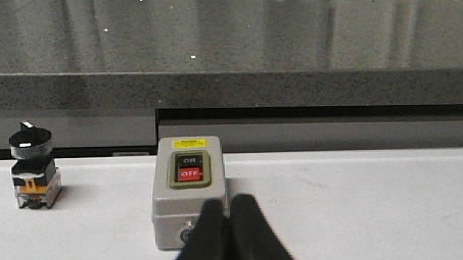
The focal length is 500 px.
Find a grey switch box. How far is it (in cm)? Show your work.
Position in the image: (190, 176)
Endpoints: (153, 192), (225, 192)
Size in the image = 225 - 153 = 72 px
Real size ≈ 5.5 cm
Distance = focal length × real size / size in the image = 500 × 5.5 / 72 = 38.2 cm
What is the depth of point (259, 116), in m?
0.55
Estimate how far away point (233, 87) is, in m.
0.51
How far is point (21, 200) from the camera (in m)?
0.44
